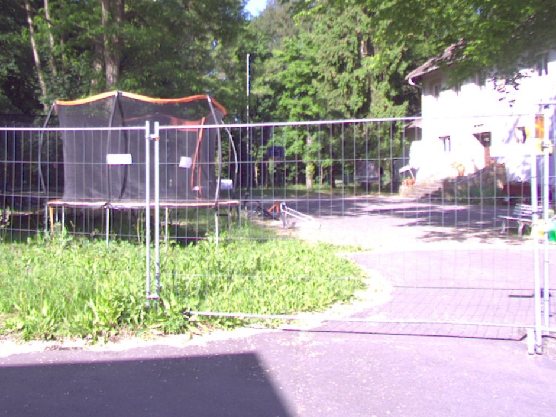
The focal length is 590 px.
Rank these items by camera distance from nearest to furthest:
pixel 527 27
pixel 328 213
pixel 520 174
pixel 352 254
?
1. pixel 352 254
2. pixel 527 27
3. pixel 328 213
4. pixel 520 174

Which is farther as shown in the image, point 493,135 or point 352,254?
point 493,135

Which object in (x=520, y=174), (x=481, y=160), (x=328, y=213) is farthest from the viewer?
(x=481, y=160)

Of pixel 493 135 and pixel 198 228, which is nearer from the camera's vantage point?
pixel 198 228

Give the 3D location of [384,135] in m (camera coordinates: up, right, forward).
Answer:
(4.51, 6.52, 37.98)

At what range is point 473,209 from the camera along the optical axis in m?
25.4

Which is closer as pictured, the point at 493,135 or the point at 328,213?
the point at 328,213

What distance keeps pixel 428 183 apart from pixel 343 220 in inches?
607

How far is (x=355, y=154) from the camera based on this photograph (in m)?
38.0

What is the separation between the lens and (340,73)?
129ft

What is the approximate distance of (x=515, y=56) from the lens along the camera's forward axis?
48.3 feet

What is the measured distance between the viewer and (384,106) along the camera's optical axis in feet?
121

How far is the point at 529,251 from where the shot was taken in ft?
38.8

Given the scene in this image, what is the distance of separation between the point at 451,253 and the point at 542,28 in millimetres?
5962

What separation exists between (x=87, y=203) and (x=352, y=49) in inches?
1175

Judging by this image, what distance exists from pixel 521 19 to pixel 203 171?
8257mm

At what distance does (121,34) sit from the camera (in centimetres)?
1693

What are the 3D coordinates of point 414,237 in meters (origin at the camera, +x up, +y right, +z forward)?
(-0.66, 3.29, 15.35)

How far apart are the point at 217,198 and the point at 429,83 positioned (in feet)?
103

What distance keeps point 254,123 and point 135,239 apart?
532cm

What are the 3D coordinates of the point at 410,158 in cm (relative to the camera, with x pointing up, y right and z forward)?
(343, 902, 4260)

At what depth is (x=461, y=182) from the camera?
107 ft

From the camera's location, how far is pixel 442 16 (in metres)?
13.1
